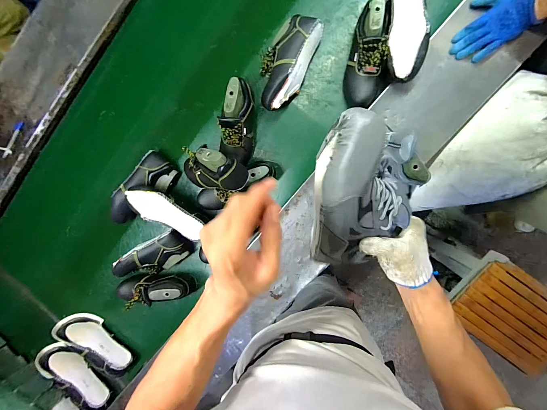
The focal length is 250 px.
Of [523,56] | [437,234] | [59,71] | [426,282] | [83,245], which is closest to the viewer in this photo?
[426,282]

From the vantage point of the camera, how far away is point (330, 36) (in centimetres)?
73.7

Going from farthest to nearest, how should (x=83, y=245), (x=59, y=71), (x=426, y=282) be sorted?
1. (x=83, y=245)
2. (x=59, y=71)
3. (x=426, y=282)

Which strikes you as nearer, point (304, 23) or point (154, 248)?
point (304, 23)

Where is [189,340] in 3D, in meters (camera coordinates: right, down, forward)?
(-0.105, 0.170, 0.312)

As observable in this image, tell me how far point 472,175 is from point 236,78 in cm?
73.1

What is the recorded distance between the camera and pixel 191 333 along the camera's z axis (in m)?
0.31

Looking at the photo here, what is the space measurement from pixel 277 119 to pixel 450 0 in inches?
22.49

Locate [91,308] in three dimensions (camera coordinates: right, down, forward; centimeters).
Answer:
(-69.6, 39.6, 95.3)

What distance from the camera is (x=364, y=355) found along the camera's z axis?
17.20 inches

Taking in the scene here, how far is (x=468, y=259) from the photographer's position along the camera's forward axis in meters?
1.03

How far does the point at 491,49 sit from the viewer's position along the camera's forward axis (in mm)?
648

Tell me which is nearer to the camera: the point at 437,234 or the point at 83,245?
the point at 83,245

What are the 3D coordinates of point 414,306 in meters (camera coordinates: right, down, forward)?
(0.224, 0.161, 0.395)

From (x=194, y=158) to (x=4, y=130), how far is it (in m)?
0.72

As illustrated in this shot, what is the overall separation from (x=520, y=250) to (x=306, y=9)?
1527mm

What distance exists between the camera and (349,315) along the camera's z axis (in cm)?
56.5

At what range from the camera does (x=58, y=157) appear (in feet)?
3.04

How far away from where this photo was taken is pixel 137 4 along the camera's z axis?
2.508 ft

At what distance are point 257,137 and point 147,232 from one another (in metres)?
0.51

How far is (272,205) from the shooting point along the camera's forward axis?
10.26 inches

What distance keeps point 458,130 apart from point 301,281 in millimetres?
632
